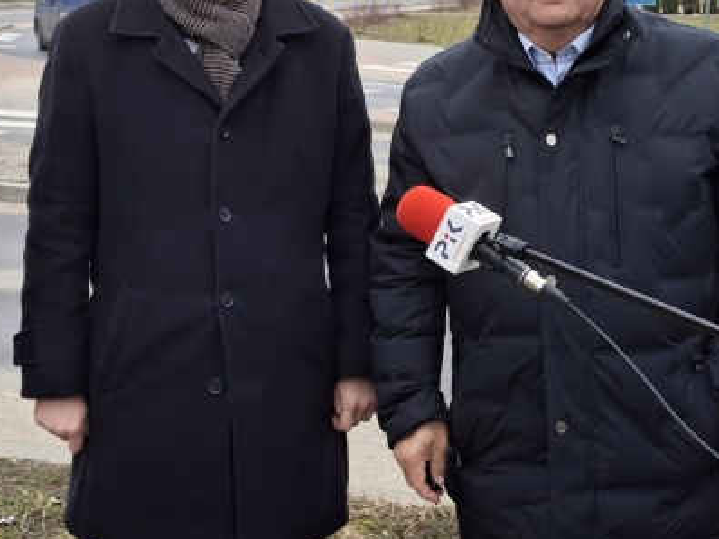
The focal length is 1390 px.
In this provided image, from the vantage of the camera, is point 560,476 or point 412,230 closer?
point 412,230

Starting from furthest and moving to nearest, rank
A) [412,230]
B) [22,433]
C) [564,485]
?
[22,433]
[564,485]
[412,230]

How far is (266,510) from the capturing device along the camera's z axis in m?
2.90

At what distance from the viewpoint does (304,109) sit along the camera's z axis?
287 centimetres

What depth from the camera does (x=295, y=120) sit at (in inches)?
112

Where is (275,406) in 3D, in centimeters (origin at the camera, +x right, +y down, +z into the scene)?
(-17, 28, 289)

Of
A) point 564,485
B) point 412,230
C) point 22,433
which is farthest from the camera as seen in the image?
point 22,433

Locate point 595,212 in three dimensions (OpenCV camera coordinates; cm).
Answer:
(45, -11, 266)

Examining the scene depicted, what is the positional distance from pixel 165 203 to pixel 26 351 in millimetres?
421

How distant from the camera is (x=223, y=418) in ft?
9.38

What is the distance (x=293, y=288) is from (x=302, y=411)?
26 centimetres

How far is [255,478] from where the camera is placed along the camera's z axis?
2.89 meters

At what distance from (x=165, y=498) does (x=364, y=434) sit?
3086mm

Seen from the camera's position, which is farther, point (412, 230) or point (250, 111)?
point (250, 111)

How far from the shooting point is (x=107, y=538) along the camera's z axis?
2.91m

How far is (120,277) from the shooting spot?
2.85 meters

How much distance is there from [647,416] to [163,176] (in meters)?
1.06

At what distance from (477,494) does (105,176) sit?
3.23ft

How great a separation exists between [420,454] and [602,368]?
16.9 inches

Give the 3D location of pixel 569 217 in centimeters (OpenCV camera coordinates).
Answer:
(40, -10, 267)

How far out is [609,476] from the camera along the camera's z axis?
2.69 m

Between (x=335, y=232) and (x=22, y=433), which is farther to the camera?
(x=22, y=433)

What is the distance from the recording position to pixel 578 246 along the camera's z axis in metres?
2.67
